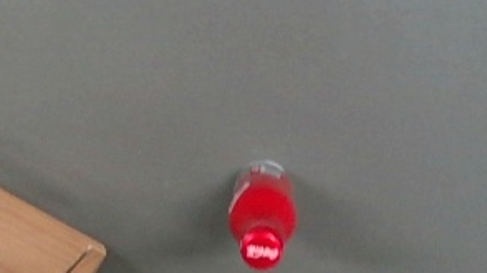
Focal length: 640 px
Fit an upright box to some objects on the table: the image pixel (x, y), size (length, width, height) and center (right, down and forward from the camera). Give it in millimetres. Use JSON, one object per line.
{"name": "red bottle", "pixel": [262, 210], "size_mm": [45, 42, 190], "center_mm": [14, 48, 496]}

